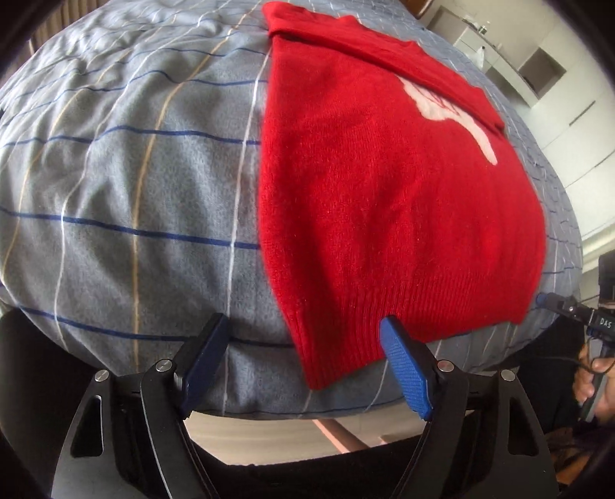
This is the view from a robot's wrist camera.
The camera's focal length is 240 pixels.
Straight-line distance, the red sweater at (384, 199) to the checked bed cover at (134, 173)? I need it in inches. 5.1
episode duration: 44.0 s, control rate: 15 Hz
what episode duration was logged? The logged episode duration is 44.0 s.
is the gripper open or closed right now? The gripper is open.
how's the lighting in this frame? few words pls Bright enough, darker at the edges
The red sweater at (384, 199) closer than 8in to the lens? yes
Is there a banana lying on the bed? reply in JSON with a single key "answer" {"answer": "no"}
Range to the surface at (117, 177)? I need it in inches. 3.3
Of the surface at (390, 76) and the checked bed cover at (134, 173), which sits deeper in the scene? surface at (390, 76)
